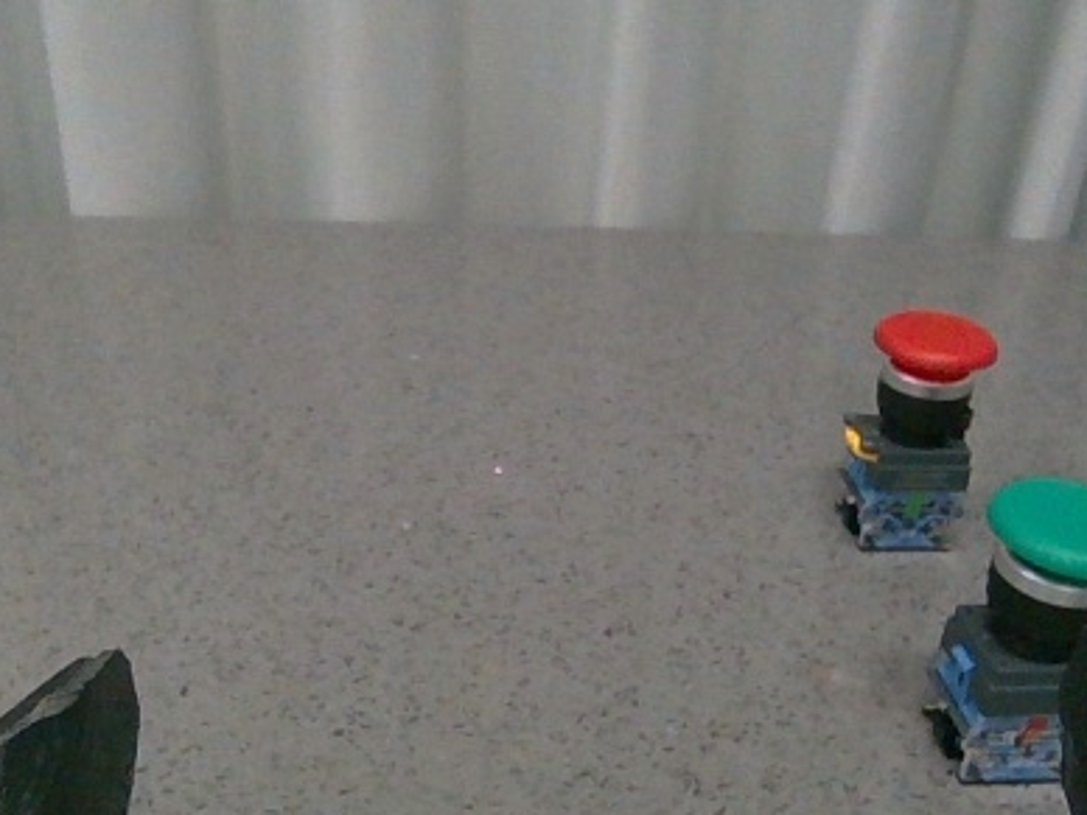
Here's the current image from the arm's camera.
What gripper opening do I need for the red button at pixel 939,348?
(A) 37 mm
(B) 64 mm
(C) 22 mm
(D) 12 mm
A
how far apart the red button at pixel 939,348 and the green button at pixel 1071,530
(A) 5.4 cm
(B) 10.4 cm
B
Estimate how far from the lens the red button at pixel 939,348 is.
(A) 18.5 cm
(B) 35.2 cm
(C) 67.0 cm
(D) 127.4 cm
B
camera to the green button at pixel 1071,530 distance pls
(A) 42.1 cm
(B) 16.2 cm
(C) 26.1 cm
C
